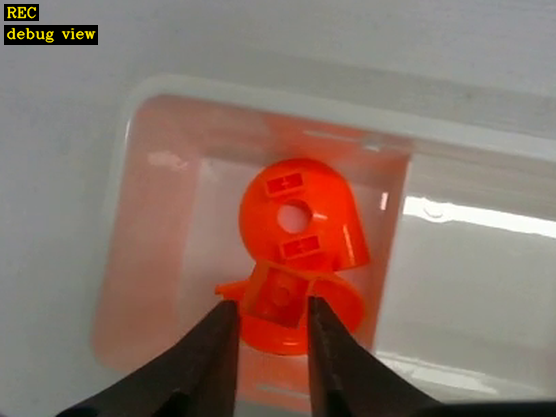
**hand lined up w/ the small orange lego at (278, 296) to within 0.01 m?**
no

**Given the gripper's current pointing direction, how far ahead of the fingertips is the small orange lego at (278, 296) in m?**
0.027 m

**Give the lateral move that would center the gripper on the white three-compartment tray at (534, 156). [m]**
right 0.075 m

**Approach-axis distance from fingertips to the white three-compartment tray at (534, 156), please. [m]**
0.035 m

